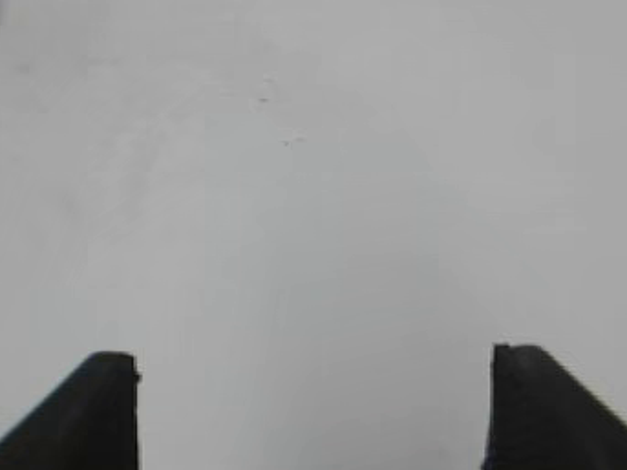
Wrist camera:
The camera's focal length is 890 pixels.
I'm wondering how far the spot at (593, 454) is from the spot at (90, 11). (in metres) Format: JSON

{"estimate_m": 0.476}

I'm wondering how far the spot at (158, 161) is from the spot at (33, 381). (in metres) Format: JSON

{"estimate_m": 0.128}

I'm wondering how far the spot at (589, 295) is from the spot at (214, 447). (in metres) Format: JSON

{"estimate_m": 0.183}

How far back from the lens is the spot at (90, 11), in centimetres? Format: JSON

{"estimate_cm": 51.4}

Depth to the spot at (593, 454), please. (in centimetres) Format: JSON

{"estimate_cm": 8.9}

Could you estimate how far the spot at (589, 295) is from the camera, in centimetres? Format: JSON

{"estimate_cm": 41.3}

